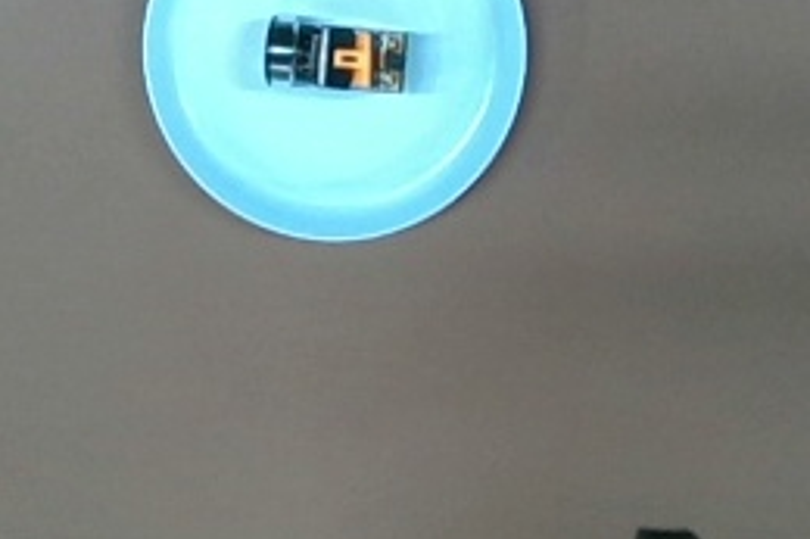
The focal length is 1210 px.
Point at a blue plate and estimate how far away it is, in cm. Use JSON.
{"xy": [341, 176], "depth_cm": 60.9}
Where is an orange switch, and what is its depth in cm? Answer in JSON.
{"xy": [344, 57], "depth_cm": 56.5}
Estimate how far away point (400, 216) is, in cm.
59.7
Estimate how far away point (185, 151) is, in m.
0.599
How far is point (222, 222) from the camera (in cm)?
61.9
